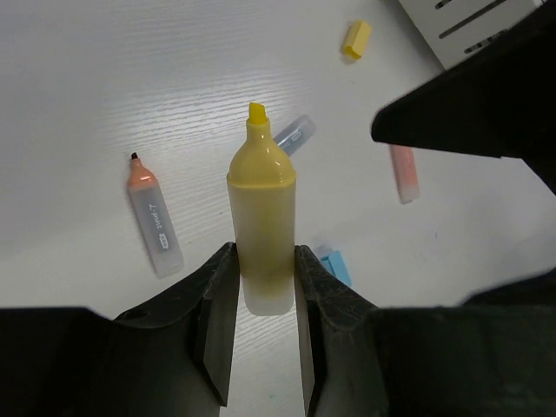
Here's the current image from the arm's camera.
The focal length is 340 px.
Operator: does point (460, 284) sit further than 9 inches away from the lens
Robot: yes
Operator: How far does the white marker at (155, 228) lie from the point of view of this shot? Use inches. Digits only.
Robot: 10.9
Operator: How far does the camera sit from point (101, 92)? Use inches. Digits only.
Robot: 10.7
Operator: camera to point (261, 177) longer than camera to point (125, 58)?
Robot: no
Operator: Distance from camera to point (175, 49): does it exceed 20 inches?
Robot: no
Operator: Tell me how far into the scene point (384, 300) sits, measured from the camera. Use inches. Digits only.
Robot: 15.3
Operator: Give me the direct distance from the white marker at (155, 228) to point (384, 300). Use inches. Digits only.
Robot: 10.3
